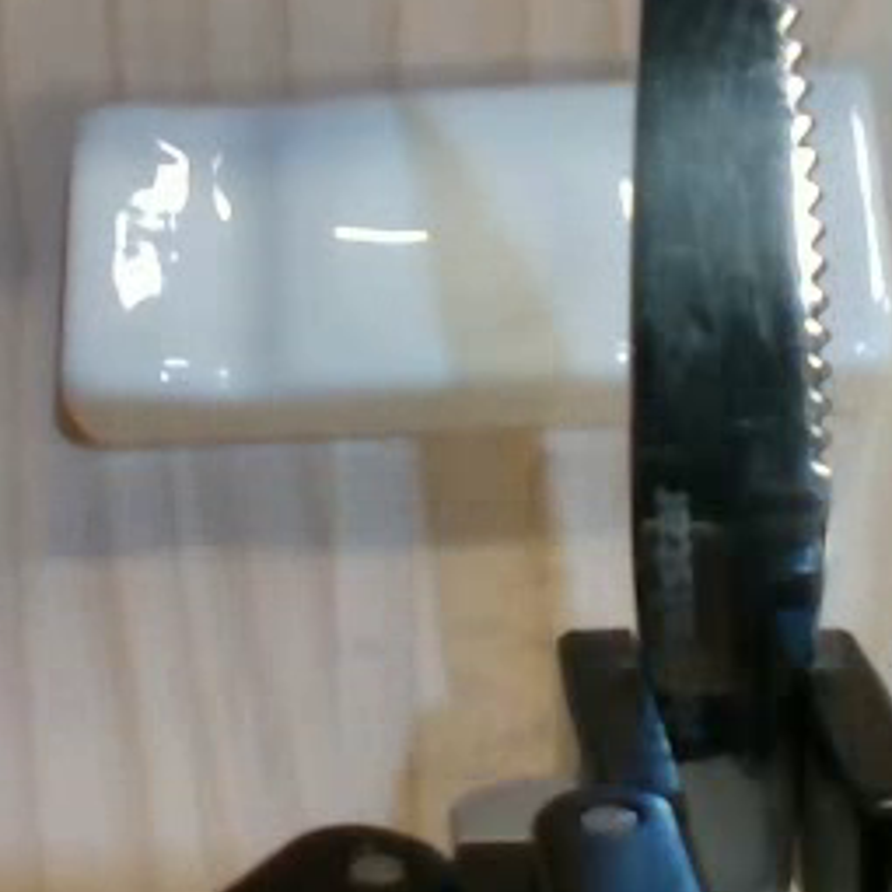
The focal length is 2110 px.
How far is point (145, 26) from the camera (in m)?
0.297
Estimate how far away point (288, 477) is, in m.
0.282
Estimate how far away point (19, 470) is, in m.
0.285
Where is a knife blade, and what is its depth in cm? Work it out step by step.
Pixel: (729, 309)
Endpoints: (634, 311), (823, 311)
Span in the image = 823 − 634 = 189 px
True span ≈ 1.5 cm
Distance = focal length × true span ÷ span in the image = 2110 × 1.5 ÷ 189 = 16.7 cm
